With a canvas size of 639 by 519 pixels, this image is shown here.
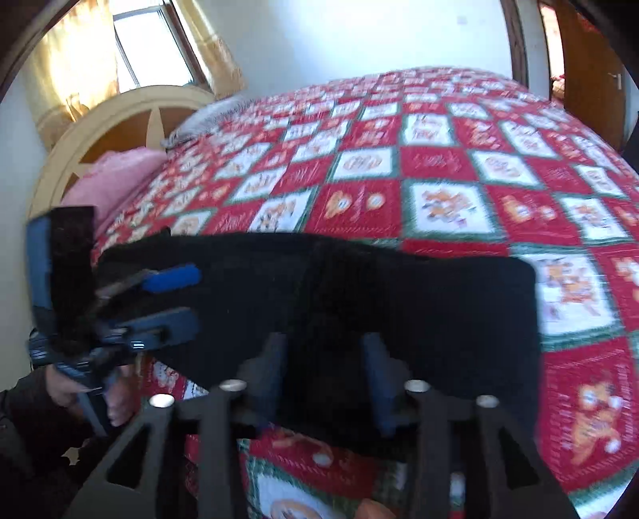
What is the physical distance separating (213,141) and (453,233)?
0.871 metres

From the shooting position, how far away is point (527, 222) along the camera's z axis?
0.168 m

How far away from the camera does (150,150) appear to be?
0.760 metres

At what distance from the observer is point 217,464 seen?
1.67 inches

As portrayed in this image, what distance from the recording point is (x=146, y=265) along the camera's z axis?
0.283 metres

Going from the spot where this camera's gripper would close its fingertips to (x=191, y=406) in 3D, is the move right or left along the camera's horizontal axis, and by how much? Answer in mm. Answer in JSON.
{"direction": "left", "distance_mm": 45}

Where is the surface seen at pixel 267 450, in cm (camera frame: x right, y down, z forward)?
(-3.7, 12.0, 13.4)

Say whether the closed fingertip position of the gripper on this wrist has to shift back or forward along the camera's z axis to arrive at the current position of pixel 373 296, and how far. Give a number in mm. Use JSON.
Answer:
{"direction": "forward", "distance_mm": 26}

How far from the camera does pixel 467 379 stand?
112 millimetres

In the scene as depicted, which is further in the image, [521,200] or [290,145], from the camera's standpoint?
[290,145]

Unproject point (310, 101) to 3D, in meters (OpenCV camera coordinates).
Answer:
(-0.040, -0.614, 0.713)

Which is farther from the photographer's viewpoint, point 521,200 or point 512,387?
point 521,200

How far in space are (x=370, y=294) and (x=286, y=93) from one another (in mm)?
1435

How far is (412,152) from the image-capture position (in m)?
0.292

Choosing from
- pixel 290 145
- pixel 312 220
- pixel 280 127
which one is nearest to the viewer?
pixel 312 220

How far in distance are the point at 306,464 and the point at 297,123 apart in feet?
2.177

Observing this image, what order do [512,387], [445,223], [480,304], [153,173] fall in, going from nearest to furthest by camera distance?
[512,387], [480,304], [445,223], [153,173]

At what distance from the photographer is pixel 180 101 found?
3.667ft

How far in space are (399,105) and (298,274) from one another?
18.68 inches

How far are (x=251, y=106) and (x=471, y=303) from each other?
148.3 centimetres

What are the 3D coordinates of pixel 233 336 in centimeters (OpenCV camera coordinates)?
(-7.3, 5.1, 19.0)

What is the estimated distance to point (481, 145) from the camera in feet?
0.898

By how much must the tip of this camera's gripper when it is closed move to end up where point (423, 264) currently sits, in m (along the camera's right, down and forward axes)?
(0.068, -0.043, 0.029)

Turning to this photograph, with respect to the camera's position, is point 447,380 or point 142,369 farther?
point 142,369

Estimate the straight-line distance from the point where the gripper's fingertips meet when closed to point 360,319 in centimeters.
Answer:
3.2

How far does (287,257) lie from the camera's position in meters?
0.208

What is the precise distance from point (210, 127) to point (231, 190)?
40.00 inches
